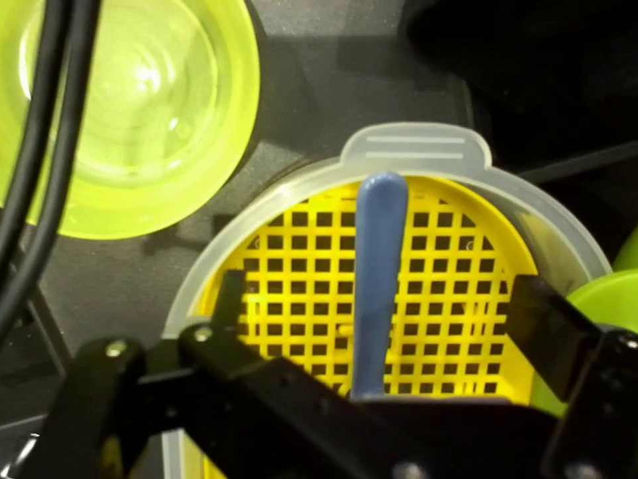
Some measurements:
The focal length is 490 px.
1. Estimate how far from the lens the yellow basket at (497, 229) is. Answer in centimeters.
21.7
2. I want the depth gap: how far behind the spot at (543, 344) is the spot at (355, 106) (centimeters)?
8.4
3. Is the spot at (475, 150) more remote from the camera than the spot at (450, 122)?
nope
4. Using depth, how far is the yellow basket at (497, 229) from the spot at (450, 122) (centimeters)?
5.5
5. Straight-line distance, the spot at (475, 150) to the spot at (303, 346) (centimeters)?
12.8
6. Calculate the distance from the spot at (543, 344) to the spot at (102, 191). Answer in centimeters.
18.2
